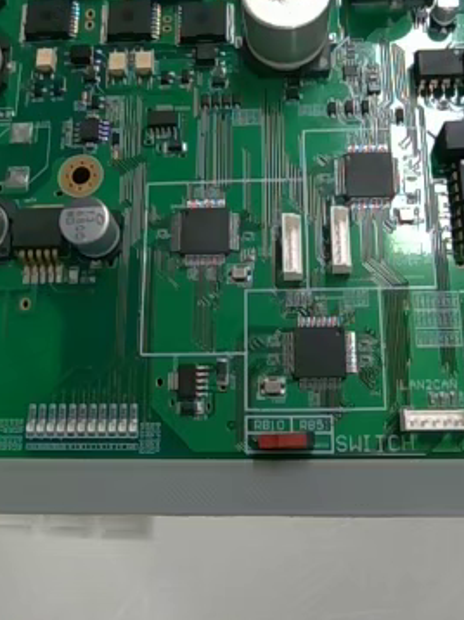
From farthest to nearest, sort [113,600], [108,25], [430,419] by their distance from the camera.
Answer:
[113,600], [108,25], [430,419]

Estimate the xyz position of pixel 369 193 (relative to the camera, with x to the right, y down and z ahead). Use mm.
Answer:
(27, -23, 133)

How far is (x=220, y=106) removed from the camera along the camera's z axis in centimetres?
14.0

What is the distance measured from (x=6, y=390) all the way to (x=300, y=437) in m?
0.058

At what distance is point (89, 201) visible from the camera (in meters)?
0.128

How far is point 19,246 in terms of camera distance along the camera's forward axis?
0.134 metres

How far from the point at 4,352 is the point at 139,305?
0.093ft

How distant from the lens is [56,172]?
0.460ft

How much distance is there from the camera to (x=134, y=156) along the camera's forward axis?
139 mm

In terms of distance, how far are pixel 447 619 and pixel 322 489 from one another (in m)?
0.173

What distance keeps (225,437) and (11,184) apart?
68 mm

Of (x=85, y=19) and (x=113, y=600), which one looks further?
(x=113, y=600)

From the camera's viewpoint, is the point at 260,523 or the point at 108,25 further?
the point at 260,523

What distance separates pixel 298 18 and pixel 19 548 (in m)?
0.235

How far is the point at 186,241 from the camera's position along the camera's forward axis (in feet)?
0.438

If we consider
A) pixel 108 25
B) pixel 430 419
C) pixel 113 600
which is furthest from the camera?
pixel 113 600

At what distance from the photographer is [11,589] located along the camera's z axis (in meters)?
0.274

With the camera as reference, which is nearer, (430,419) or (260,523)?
(430,419)

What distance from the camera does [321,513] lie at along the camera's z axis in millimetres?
123

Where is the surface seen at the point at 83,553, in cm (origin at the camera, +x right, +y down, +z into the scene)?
(-5.9, 9.7, 27.5)

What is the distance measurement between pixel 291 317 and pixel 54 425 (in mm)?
50

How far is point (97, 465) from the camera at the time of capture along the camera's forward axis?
128mm

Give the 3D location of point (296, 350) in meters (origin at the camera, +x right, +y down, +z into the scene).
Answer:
(0.012, 0.008, 0.128)
